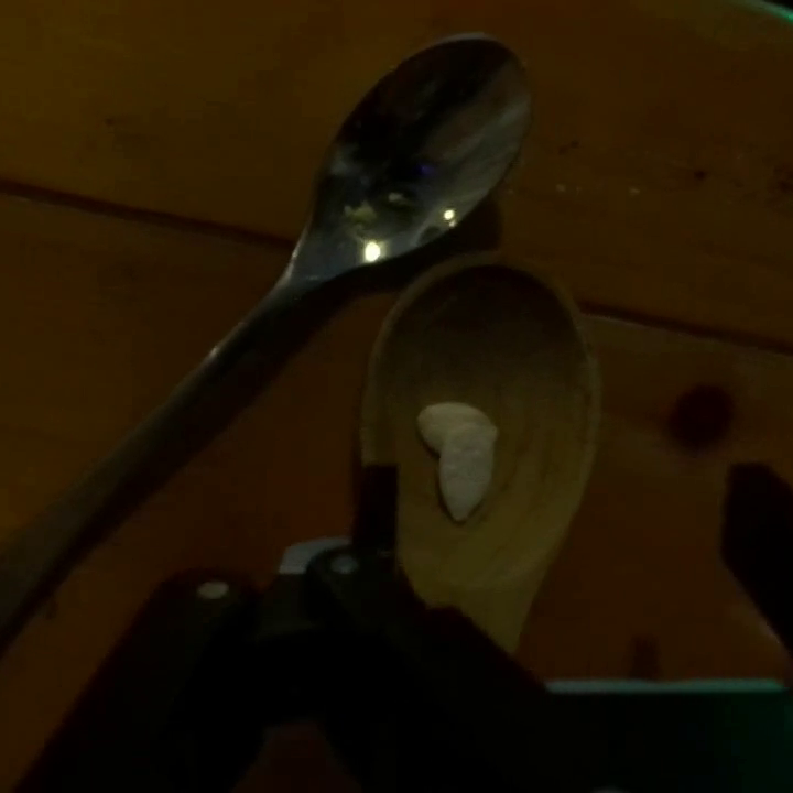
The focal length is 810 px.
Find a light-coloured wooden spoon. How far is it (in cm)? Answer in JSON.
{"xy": [480, 345], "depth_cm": 18.2}
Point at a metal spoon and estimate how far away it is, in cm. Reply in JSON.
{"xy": [421, 155], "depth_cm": 16.8}
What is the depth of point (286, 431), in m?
0.178
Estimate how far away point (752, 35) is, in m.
0.197
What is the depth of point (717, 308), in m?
0.201
